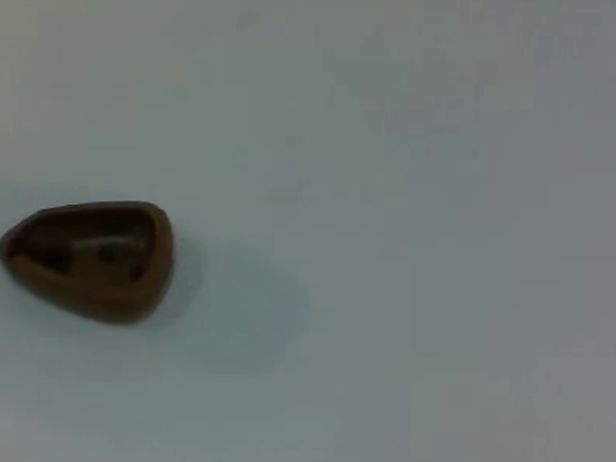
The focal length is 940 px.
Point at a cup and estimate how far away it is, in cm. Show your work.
Location: (89, 261)
Edges: (2, 262), (173, 262)
Apparent span = 173 - 2 = 171 px
Actual span ≈ 9.1 cm
Distance from the camera = focal length * actual span / apparent span = 940 * 9.1 / 171 = 50.0 cm
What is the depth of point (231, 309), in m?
0.502
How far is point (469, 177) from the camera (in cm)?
56.9
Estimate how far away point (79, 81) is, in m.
0.632
